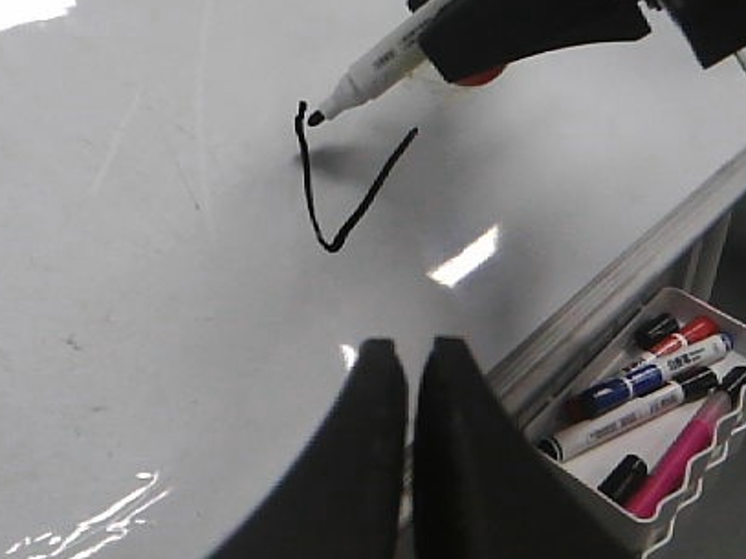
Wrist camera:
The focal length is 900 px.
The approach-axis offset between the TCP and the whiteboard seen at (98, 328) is 13.2 cm.
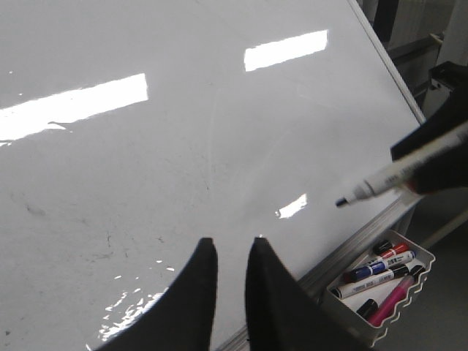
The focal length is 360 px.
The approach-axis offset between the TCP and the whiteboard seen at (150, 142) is 17.5 cm.
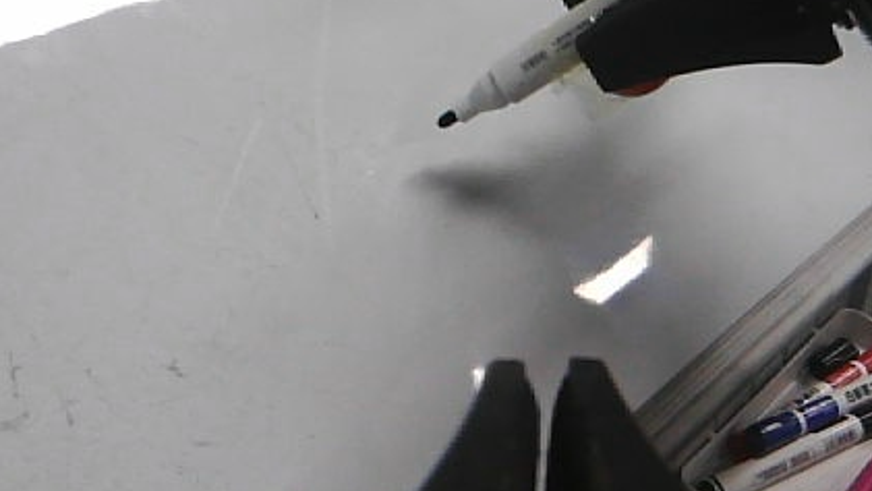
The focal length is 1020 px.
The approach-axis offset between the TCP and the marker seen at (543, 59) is 19.7 cm.
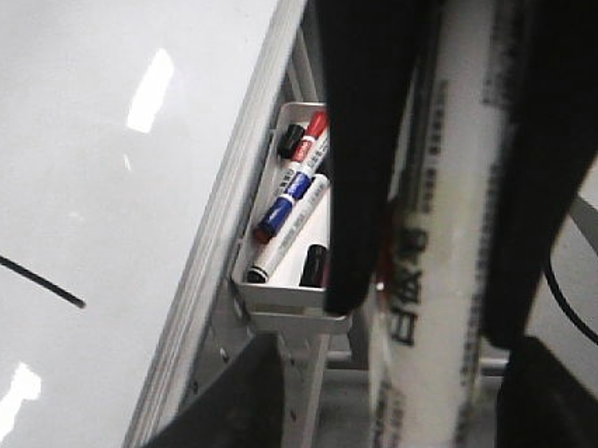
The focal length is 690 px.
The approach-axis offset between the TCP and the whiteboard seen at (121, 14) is 30.7 cm.
